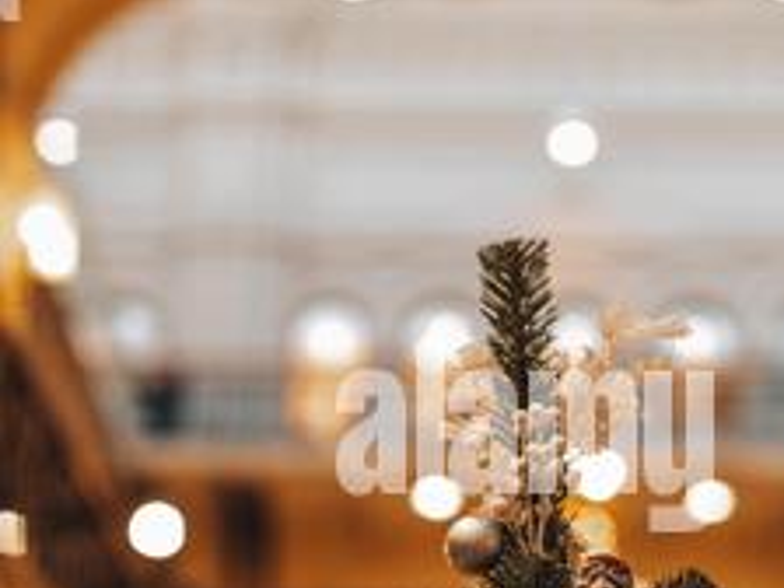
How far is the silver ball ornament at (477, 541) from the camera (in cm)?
205.1
